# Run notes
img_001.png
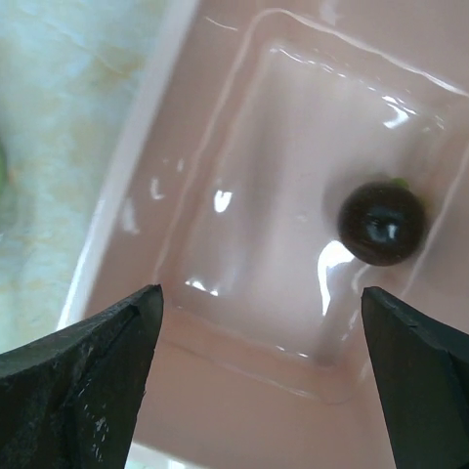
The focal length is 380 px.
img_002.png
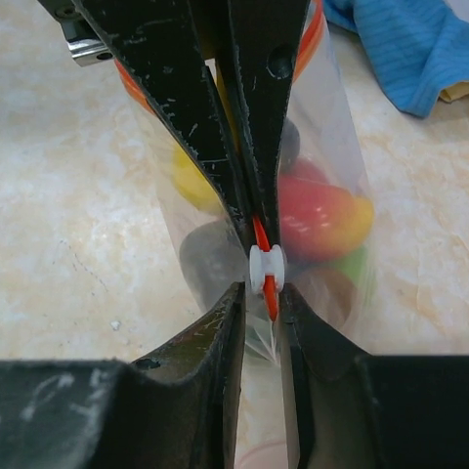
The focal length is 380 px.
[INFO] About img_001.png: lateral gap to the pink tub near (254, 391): Left: 1.0 centimeters
